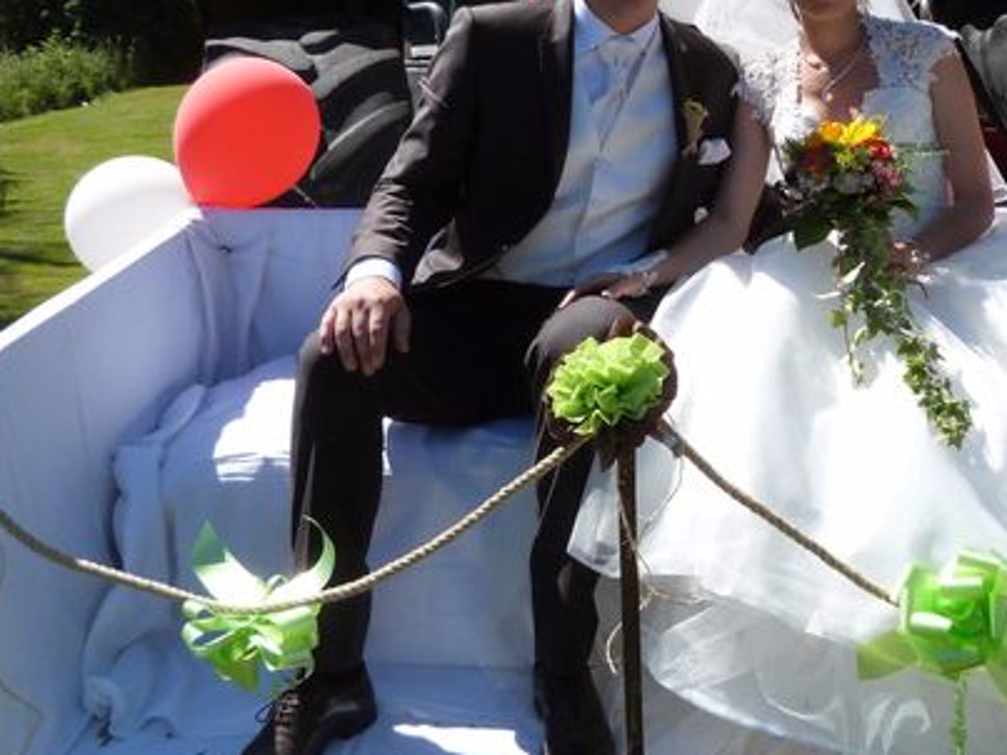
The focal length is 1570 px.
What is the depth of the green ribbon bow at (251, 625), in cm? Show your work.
Endpoints: (205, 525), (289, 680)
True span ≈ 26.4 cm
Span in the image = √((289 − 205)² + (680 − 525)²) = 176 px
Distance = focal length × true span / span in the image = 1570 × 26.4 / 176 = 235.5 cm
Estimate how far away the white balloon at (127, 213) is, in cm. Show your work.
Endpoints: (67, 241), (175, 167)
True span ≈ 31.0 cm
Span in the image = √((175 − 67)² + (241 − 167)²) = 131 px
Distance = focal length × true span / span in the image = 1570 × 31.0 / 131 = 371.5 cm
